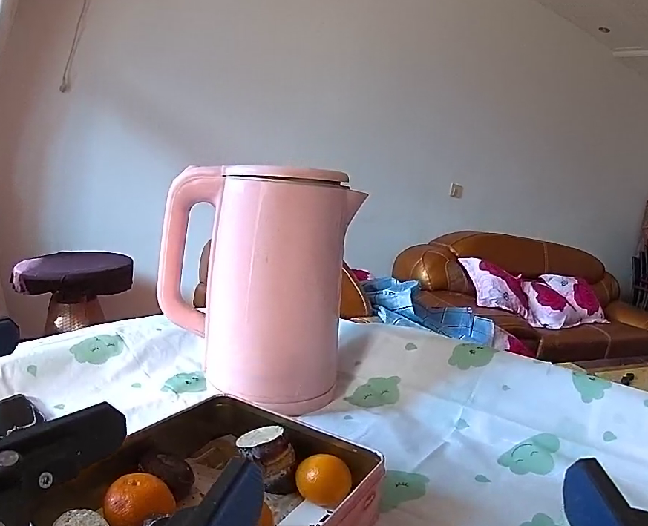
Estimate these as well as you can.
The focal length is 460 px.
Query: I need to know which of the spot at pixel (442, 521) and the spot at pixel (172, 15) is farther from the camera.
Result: The spot at pixel (172, 15)
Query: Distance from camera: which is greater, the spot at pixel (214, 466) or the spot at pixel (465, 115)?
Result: The spot at pixel (465, 115)
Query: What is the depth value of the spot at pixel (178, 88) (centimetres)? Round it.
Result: Roughly 228 cm
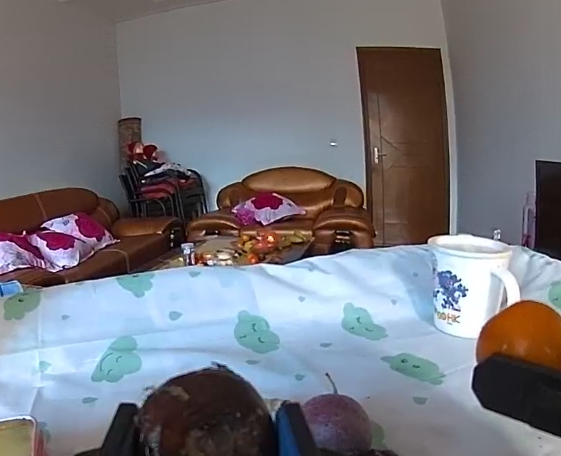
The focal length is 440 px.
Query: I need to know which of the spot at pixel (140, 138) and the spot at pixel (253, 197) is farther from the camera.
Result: The spot at pixel (140, 138)
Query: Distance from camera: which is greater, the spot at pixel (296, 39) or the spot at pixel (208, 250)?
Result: The spot at pixel (296, 39)
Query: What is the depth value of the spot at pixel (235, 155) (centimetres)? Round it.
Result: Roughly 447 cm
